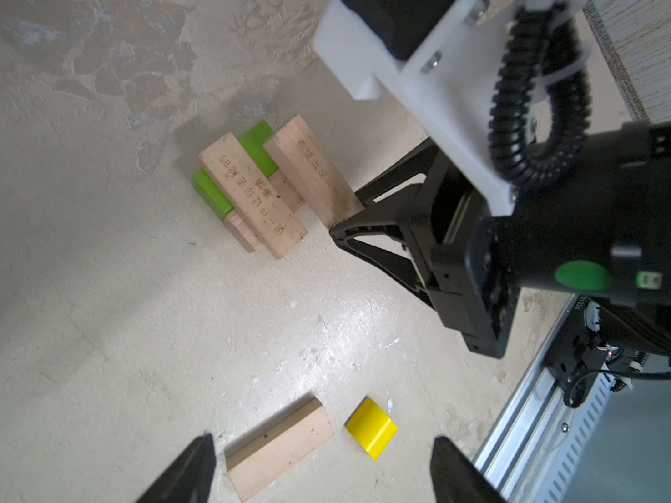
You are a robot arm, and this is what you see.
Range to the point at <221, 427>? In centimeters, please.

21.3

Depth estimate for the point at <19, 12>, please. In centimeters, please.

17.5

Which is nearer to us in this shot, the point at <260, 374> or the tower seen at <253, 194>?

tower seen at <253, 194>

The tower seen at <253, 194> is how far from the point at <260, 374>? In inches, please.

4.9

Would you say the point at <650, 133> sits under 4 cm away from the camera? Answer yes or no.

no

